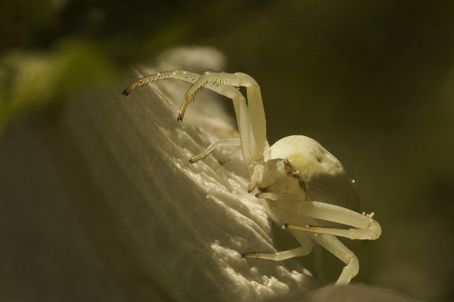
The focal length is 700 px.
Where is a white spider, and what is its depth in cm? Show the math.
Position in the image: (286, 174)
Opposite edges: (177, 69), (357, 271)
Span in pixels = sqrt((357 - 177)^2 + (271 - 69)^2) = 271 px
True span ≈ 1.7 cm
Depth = focal length * true span / span in pixels = 700 * 1.7 / 271 = 4.4 cm
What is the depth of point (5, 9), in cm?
3.1
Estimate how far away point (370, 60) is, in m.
0.045
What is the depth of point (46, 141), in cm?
3.0
